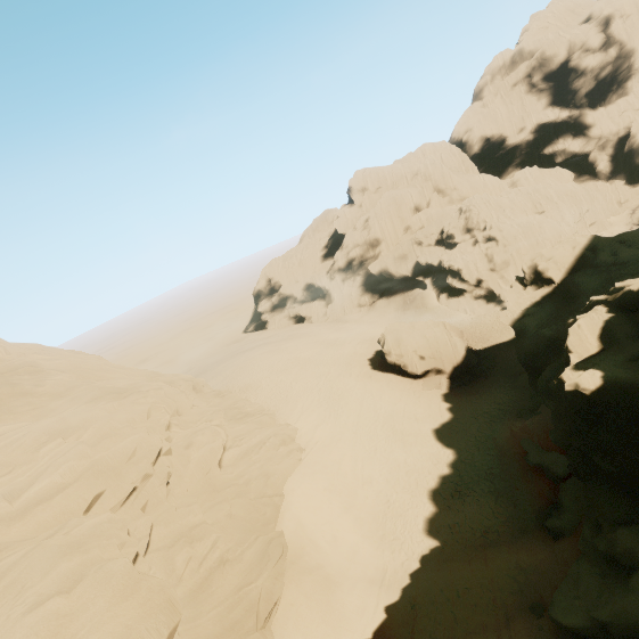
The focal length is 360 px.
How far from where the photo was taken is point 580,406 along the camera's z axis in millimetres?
15123

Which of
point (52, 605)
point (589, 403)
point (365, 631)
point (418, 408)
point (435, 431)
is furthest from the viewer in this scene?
point (418, 408)

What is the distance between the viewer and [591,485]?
1580cm

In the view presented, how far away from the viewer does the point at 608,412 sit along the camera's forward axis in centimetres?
1427

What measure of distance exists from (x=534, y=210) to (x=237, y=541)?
70.4 metres

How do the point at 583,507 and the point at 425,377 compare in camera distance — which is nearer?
the point at 583,507

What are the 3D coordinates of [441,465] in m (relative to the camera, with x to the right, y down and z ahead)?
(9.04, 10.88, 27.01)

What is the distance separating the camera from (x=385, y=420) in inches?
1282

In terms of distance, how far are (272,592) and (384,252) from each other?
68.0 meters

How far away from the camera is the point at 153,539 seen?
1452 centimetres

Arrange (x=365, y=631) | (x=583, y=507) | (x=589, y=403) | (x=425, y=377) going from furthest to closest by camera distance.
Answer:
(x=425, y=377) → (x=583, y=507) → (x=365, y=631) → (x=589, y=403)

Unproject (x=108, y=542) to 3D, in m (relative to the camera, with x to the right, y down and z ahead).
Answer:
(-6.12, 6.49, 10.16)

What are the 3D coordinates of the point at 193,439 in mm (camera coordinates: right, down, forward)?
(-7463, 7073, 21017)

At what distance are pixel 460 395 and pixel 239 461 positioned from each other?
71.4 feet

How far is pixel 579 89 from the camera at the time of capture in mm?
80445

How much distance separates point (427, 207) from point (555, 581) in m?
73.9

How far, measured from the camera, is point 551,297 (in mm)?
28781

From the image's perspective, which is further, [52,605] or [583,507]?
[583,507]

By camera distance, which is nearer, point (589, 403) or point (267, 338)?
point (589, 403)

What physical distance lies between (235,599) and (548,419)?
2260 centimetres

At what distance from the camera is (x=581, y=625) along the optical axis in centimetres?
1217

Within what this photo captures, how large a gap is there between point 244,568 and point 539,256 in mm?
32971

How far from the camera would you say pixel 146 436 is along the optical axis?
17588 millimetres
